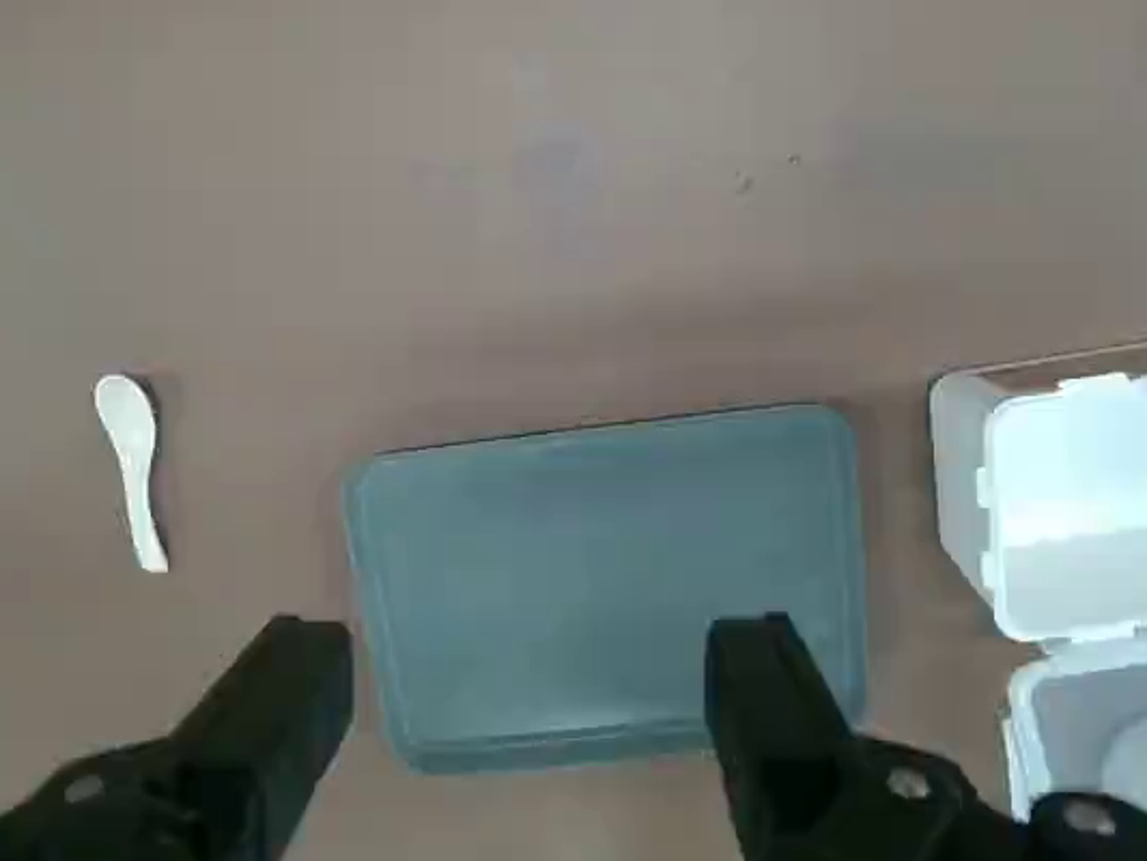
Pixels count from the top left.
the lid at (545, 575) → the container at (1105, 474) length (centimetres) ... 39
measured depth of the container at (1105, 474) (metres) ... 0.56
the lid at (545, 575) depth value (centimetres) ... 58
